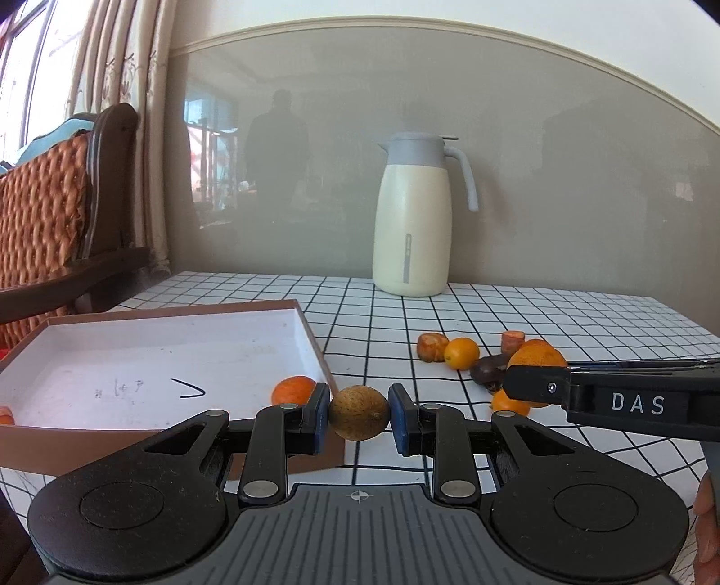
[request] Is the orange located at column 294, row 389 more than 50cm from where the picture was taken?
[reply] Nope
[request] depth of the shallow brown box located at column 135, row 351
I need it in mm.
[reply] Approx. 319mm
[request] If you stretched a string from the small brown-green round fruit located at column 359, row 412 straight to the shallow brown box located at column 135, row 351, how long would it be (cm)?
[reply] Approx. 31.8cm
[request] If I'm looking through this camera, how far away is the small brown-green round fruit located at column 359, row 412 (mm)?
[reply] Approx. 129mm
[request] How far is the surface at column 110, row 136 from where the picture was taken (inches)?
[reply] Approx. 18.8in
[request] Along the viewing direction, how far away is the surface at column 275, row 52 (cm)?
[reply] Approx. 54.0cm
